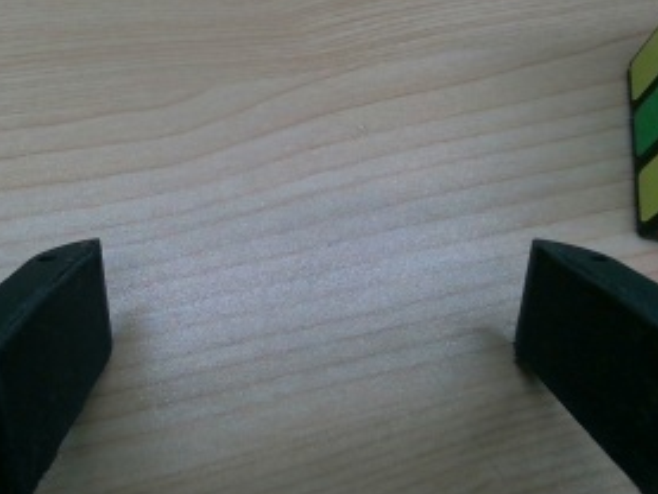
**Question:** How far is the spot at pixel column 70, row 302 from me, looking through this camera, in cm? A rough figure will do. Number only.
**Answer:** 7

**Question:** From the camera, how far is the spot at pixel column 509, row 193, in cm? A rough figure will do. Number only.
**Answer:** 13

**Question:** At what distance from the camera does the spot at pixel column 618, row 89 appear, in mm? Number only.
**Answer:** 145

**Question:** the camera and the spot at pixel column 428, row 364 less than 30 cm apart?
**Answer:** Yep

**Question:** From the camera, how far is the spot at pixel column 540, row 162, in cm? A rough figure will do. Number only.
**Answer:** 13

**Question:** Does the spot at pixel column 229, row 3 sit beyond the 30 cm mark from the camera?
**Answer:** Nope

